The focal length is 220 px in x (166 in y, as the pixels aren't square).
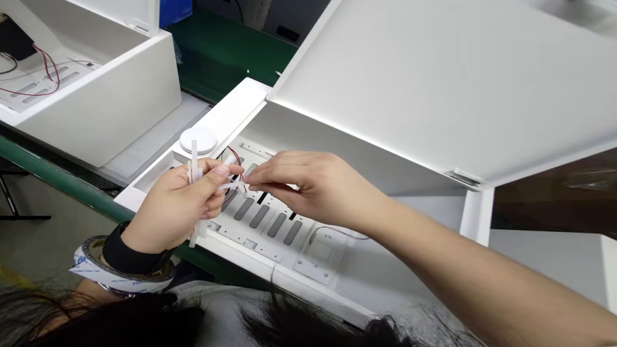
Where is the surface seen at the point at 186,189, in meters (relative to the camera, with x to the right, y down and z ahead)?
(-0.106, 0.021, 0.182)

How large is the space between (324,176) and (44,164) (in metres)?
0.581

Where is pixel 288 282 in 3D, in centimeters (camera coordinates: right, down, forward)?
(-2.4, 15.1, 26.3)

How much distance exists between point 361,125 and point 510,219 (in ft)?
2.166

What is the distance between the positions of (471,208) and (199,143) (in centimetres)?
39.7

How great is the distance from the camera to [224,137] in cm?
27.6

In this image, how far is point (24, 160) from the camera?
0.313 metres

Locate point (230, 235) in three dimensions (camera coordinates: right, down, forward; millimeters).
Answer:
(-159, 172, 465)

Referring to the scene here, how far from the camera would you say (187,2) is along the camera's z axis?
54.3 cm

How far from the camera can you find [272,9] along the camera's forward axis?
745 mm

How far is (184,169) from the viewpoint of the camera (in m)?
0.198

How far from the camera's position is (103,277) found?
0.481 ft

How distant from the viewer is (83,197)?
36.3 centimetres

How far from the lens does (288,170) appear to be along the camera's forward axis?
198mm

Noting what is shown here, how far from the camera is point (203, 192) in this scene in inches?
7.43
